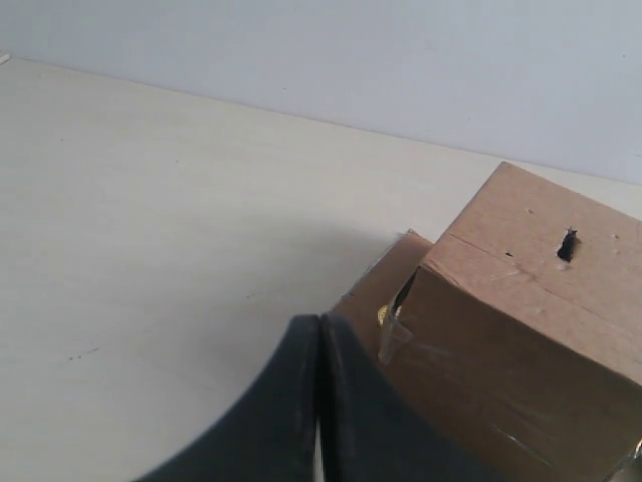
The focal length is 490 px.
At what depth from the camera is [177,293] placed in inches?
14.21

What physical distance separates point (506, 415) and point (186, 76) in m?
0.554

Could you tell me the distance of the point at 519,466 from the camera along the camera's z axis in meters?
0.282

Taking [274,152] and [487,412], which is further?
[274,152]

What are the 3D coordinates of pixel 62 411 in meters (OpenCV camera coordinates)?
(-0.141, 0.105, 0.273)

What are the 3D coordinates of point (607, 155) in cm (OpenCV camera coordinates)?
(40.4, -8.9, 69.9)

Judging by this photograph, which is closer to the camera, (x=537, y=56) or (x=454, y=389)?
(x=454, y=389)

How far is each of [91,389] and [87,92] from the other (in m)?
0.424

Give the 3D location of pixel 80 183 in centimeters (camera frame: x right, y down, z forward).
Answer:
(-21.4, -3.2, 44.7)

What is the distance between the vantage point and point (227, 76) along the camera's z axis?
64.9 cm

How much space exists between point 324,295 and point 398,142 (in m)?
0.341

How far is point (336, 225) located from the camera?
1.562 feet

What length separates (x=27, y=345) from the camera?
302 millimetres

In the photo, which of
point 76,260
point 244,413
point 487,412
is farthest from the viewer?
point 76,260

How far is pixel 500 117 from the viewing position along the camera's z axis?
672 millimetres

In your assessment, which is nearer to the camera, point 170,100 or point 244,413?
point 244,413

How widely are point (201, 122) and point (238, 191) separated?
152mm

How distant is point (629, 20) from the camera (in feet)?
1.909

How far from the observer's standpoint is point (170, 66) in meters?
0.644

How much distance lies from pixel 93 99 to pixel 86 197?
0.678 ft

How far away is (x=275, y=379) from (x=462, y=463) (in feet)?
0.113

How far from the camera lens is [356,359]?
0.093 meters

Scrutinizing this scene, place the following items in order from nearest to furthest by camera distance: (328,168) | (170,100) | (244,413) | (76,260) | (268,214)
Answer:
(244,413) < (76,260) < (268,214) < (328,168) < (170,100)
